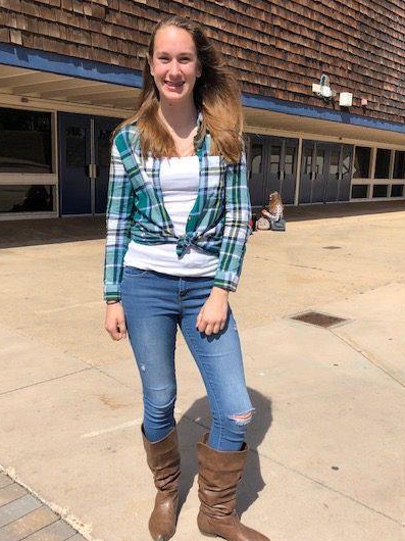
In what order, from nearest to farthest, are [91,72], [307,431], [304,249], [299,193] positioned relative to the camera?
[307,431] → [91,72] → [304,249] → [299,193]

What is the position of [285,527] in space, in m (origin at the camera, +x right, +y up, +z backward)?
(0.33, -1.03, -2.25)

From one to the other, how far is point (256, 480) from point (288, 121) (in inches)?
469

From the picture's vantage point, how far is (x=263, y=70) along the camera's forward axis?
34.0 ft

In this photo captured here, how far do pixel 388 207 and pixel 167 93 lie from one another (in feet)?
59.2

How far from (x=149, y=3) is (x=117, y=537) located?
7791mm

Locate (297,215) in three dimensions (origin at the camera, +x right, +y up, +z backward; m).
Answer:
(2.50, 1.44, -14.55)

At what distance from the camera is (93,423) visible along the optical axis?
120 inches

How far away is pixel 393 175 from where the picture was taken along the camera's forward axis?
22.4 m

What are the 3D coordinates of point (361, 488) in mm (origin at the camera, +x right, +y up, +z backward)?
(721, -986, -2518)

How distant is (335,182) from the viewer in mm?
18834

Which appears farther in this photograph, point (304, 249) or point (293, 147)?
point (293, 147)

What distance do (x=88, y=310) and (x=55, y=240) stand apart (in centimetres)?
428

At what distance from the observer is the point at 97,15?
747cm

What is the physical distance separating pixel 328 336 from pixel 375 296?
1731 millimetres

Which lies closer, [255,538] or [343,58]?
[255,538]

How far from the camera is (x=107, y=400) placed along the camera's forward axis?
3.32 meters

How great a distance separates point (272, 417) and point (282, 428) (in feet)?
0.41

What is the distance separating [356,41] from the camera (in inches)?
507

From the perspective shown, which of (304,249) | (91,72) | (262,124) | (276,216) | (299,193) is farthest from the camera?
(299,193)

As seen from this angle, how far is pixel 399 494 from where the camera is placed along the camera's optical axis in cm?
248

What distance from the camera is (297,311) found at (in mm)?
5410

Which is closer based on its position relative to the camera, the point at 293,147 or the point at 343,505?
the point at 343,505
